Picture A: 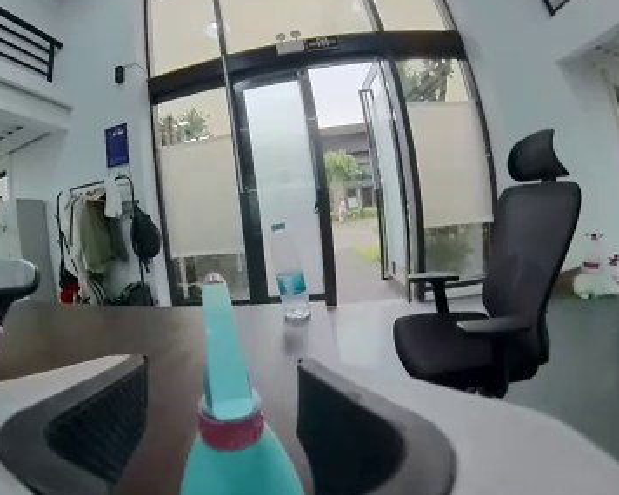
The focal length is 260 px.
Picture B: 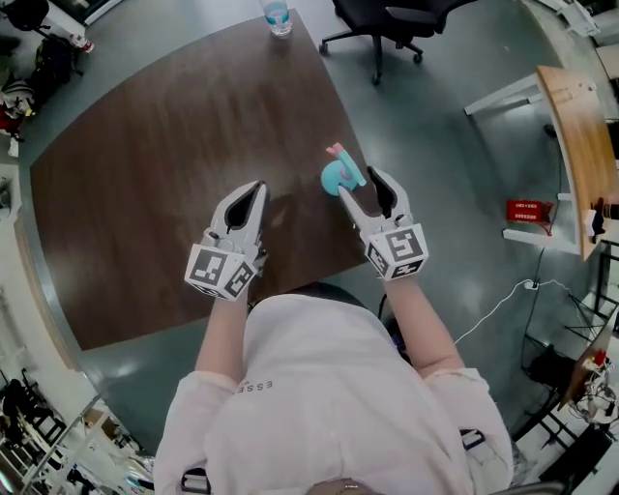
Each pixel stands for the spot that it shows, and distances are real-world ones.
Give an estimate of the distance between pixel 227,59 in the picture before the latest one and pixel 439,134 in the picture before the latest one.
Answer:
Around 2.25 m.
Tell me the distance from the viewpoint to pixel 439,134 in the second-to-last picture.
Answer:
It's 2.54 m away.
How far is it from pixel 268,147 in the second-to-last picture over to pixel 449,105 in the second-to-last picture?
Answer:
Somewhere around 1.91 m.
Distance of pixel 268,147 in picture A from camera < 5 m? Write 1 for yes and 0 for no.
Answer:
1
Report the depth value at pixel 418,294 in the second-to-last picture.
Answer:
That's 2.67 m.
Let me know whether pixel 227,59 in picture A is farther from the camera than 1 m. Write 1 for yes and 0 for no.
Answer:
1
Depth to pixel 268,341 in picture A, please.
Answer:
I'd say 0.51 m.
